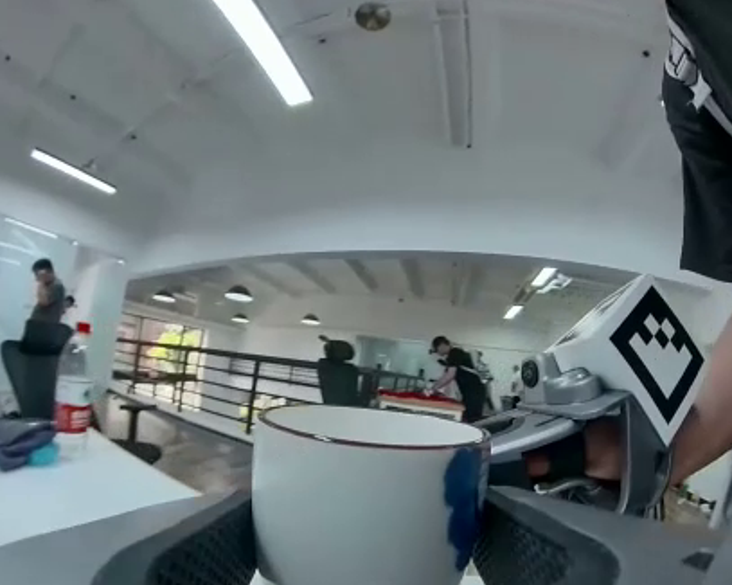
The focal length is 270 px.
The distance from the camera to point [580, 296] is 14.8 feet.
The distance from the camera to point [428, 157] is 9.9 feet.
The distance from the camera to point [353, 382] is 6.1 feet.
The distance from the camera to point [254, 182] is 12.0 feet.
